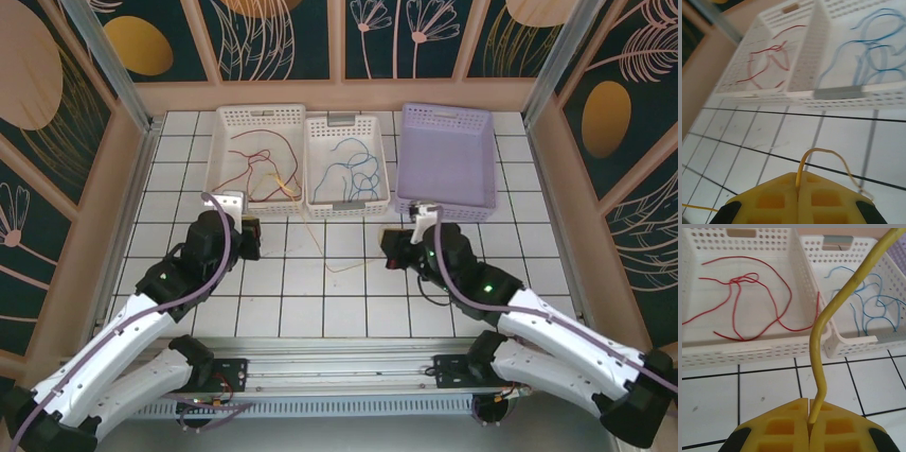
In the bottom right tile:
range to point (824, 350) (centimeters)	35.8
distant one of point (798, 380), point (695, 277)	point (695, 277)
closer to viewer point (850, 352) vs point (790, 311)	point (850, 352)
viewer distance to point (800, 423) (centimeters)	6.8
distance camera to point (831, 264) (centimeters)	48.9
